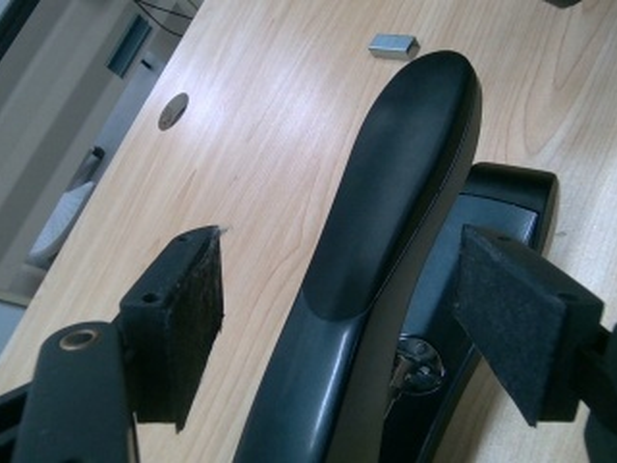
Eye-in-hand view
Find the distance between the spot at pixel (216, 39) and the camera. around 47.6 cm
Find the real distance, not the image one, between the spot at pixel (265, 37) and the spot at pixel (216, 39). around 9.2 cm
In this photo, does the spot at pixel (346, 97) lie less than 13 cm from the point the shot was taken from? no
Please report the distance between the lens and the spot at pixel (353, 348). around 11.8 cm
